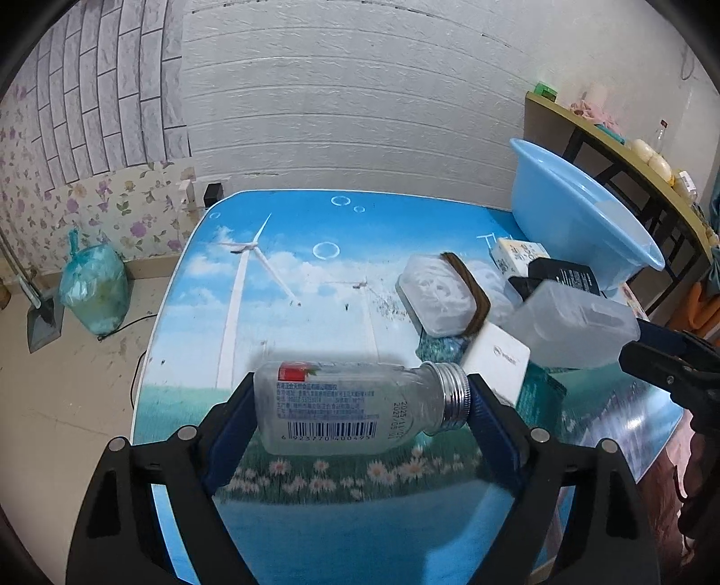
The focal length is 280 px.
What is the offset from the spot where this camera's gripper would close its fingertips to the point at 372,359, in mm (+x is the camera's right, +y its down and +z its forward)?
(7, 0, 30)

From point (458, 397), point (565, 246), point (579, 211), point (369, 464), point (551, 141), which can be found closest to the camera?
point (458, 397)

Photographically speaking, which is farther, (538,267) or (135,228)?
(135,228)

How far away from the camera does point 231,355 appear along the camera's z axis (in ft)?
0.484

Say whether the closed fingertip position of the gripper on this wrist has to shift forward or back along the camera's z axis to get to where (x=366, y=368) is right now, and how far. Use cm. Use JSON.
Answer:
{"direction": "back", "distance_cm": 3.1}

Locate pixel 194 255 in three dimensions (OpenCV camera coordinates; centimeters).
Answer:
(-13.8, -3.8, 19.6)

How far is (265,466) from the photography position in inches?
4.40

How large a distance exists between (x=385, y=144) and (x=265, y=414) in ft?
2.360

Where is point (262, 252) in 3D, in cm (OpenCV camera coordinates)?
(-7.9, -3.9, 20.6)

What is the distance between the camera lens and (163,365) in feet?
0.439

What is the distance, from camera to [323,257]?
0.693 feet

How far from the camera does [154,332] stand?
0.478 feet

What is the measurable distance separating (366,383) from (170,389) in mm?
119

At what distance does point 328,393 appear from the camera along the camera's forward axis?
3.50 inches

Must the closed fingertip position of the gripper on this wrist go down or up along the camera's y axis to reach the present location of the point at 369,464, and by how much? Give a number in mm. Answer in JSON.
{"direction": "down", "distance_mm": 47}

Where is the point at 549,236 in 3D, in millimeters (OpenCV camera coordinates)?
(199, -69, 238)

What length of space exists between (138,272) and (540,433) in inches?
44.93

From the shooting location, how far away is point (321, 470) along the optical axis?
116mm

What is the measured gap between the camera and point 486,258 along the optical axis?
0.244m

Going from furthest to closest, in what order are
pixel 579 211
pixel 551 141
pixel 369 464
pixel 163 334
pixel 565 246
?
1. pixel 551 141
2. pixel 565 246
3. pixel 579 211
4. pixel 163 334
5. pixel 369 464

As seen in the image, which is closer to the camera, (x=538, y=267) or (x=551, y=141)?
(x=538, y=267)

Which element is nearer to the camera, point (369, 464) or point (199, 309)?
point (369, 464)

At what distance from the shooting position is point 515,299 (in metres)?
0.180

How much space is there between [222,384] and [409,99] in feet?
2.314

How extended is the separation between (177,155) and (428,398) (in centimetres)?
78.7

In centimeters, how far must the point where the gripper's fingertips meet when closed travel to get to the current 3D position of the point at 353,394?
4.0

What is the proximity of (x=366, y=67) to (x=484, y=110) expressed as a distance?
341mm
